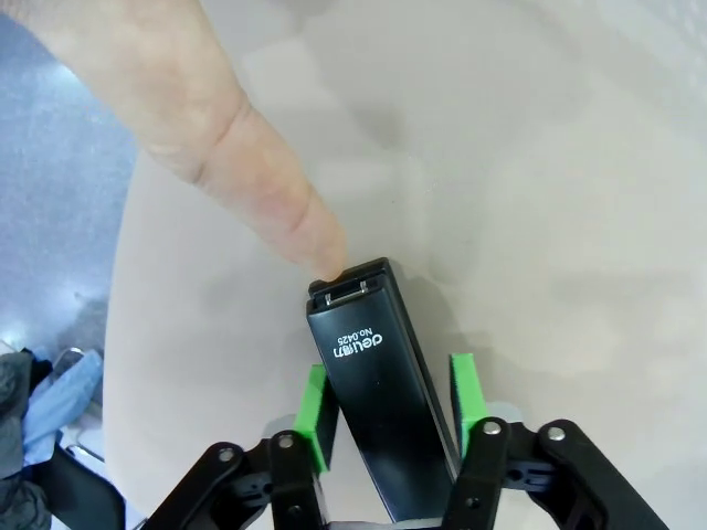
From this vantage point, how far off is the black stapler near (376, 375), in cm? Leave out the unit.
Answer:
12.2
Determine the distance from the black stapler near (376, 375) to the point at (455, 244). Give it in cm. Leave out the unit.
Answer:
6.2
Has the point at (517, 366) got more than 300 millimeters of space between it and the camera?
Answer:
No.
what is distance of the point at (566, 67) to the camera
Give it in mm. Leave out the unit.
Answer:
130
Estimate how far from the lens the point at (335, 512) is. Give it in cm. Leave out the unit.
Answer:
19.5
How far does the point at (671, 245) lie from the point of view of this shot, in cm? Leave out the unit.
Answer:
14.9
